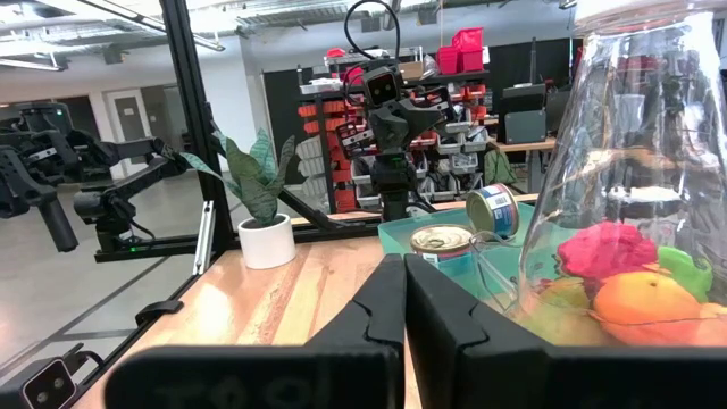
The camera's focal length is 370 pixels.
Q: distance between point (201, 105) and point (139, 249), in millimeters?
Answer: roughly 341 millimeters
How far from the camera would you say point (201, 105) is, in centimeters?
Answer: roughly 68.4 centimeters
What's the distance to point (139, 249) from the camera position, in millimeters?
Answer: roughly 771 millimeters
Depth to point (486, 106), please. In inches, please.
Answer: roughly 94.1 inches
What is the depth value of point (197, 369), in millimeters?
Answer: roughly 34 millimeters
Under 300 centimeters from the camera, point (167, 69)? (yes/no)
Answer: no
